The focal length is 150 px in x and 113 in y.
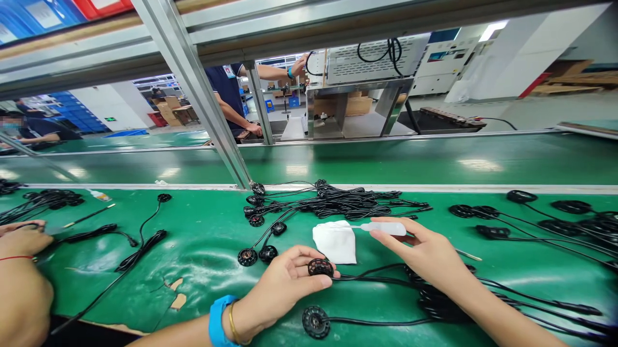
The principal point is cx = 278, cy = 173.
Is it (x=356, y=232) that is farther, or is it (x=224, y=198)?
(x=224, y=198)

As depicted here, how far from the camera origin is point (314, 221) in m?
0.39

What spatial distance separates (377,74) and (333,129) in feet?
1.27

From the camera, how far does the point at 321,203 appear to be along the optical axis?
1.281 feet

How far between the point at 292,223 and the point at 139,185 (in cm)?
70.2

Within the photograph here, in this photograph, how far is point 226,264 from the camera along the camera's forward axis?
0.31 metres

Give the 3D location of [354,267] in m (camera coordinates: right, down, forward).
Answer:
(0.142, 0.235, 0.284)

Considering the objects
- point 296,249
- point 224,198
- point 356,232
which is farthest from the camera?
point 224,198

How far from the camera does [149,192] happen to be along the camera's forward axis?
61.7cm

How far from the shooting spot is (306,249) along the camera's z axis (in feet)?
0.85

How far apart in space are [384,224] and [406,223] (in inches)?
1.22

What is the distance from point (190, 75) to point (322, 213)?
0.46 meters

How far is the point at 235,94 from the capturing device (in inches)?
43.02

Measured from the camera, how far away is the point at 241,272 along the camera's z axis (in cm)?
29.6

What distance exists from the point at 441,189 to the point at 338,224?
35.5 cm

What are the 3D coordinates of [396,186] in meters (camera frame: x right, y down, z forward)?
(0.351, 0.051, 0.452)

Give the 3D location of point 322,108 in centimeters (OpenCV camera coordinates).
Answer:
(34.0, -66.7, 116.7)

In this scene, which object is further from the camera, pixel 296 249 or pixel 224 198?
pixel 224 198

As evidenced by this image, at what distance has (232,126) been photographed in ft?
4.11

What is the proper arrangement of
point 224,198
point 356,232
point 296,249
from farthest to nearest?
point 224,198 → point 356,232 → point 296,249

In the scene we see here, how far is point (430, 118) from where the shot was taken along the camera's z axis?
1.03 m

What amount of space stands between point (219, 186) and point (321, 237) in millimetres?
412
